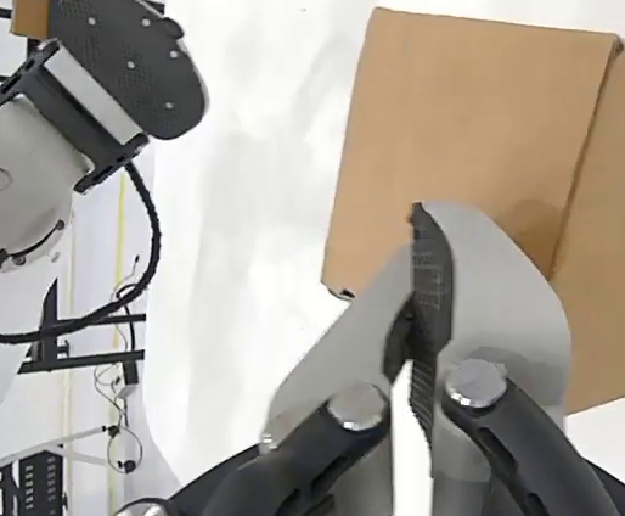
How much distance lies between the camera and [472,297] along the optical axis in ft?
0.291

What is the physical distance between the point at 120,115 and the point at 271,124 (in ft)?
0.595

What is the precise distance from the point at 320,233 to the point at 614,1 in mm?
218

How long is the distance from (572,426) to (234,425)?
0.332 meters

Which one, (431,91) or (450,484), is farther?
(431,91)

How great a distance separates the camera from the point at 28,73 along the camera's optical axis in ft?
0.773

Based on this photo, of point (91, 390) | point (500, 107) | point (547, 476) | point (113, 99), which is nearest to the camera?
point (547, 476)

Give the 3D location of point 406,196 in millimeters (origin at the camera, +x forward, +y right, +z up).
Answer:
(148, 21, 15)

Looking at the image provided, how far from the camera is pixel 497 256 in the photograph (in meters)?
0.095

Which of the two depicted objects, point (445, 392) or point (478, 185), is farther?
point (478, 185)

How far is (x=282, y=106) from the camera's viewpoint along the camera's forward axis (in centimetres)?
39.5

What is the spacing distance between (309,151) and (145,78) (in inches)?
5.94

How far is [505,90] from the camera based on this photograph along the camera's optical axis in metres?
0.119

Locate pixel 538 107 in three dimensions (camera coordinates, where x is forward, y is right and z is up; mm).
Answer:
(112, 44, 30)

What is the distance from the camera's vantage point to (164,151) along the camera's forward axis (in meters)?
0.625

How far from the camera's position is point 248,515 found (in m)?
0.070

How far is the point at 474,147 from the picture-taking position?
0.128 m

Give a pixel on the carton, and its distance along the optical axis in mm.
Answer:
(471,132), 128 mm
